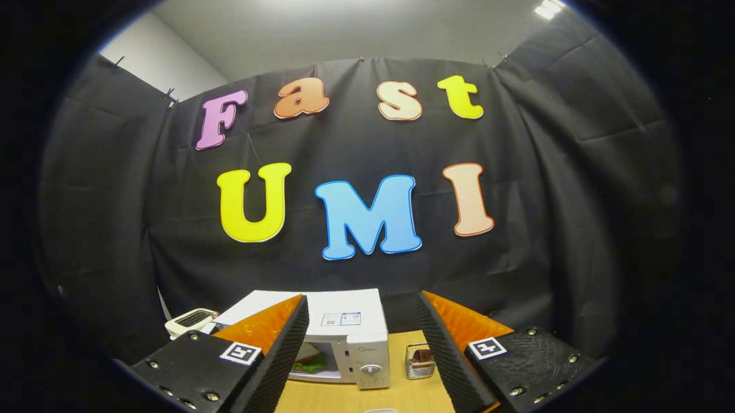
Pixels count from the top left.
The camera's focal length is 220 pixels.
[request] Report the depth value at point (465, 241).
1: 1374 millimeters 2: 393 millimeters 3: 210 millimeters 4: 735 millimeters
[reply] 4: 735 millimeters
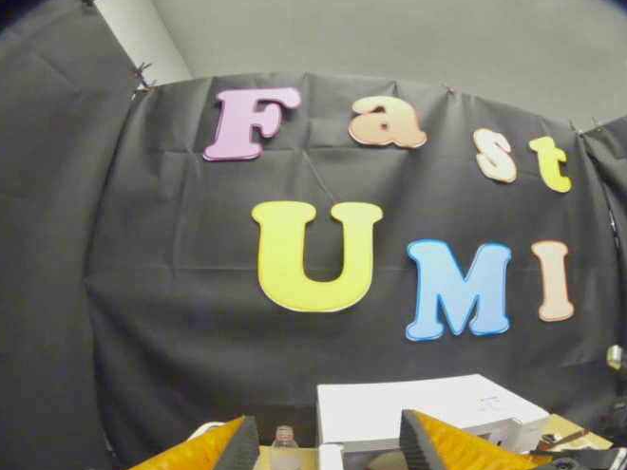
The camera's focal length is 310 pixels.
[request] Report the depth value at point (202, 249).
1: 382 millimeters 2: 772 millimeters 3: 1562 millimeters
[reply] 2: 772 millimeters
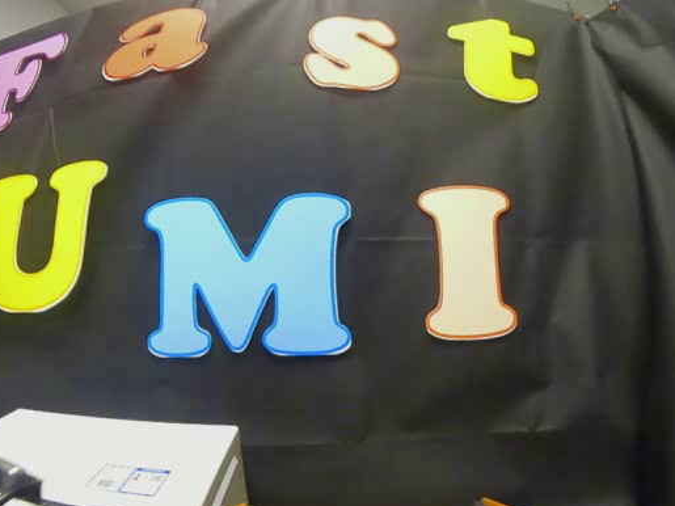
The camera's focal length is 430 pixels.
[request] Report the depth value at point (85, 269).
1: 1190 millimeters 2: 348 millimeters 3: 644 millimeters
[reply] 3: 644 millimeters
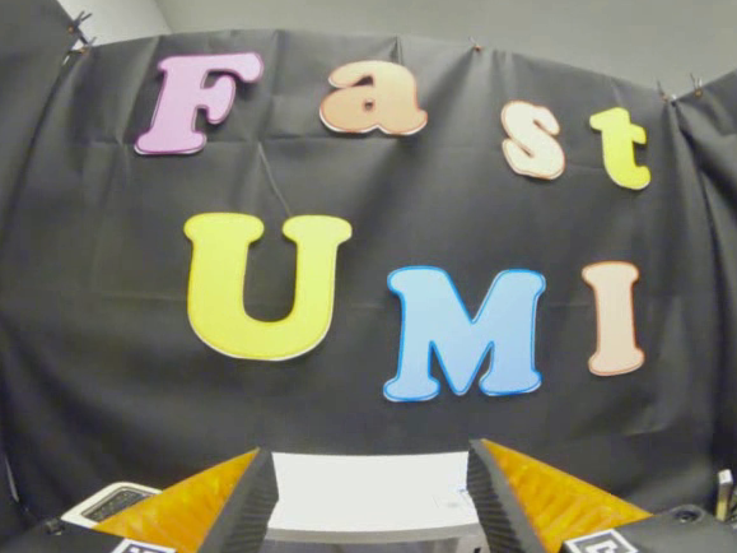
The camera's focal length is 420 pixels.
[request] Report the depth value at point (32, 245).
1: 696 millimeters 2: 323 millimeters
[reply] 1: 696 millimeters
